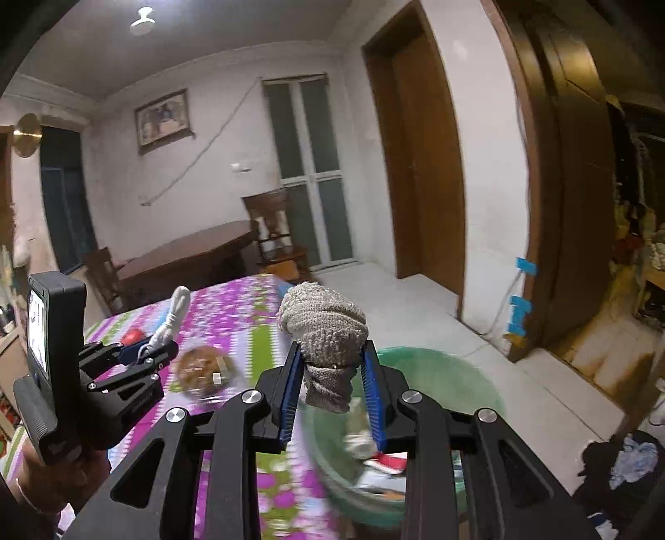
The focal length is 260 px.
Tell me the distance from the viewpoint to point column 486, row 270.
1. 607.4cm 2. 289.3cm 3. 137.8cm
3. 137.8cm
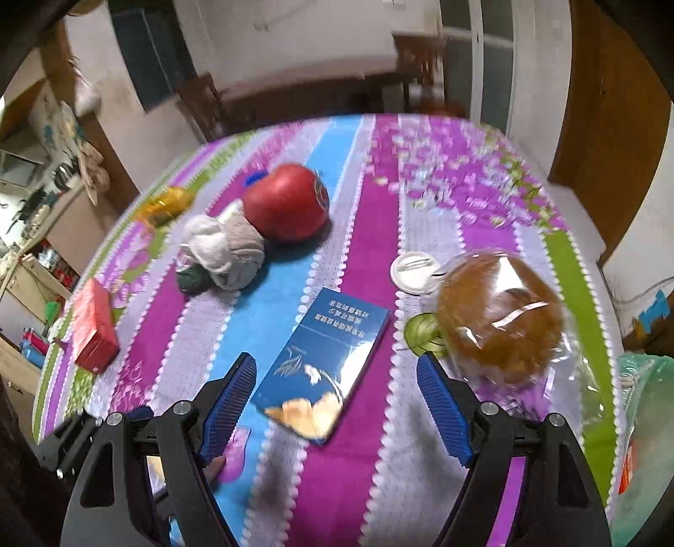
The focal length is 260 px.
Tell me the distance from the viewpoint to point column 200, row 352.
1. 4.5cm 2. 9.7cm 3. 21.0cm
3. 21.0cm
